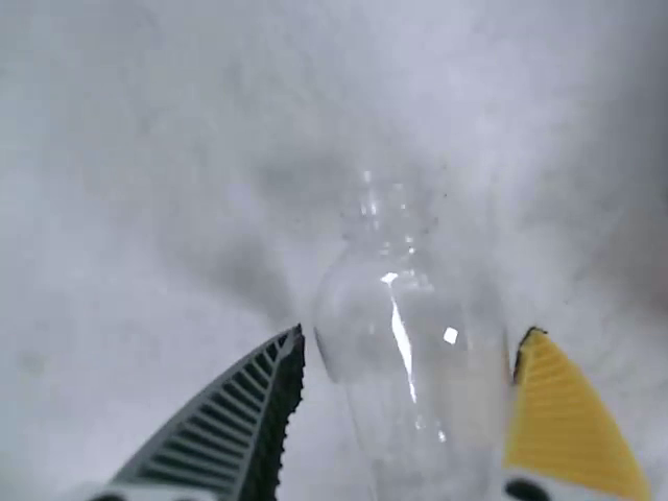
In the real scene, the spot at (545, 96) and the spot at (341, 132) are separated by 5.3 centimeters, point to point.
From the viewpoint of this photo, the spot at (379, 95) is 12.2 centimeters away.
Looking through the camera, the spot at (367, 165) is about 12.9 centimeters away.
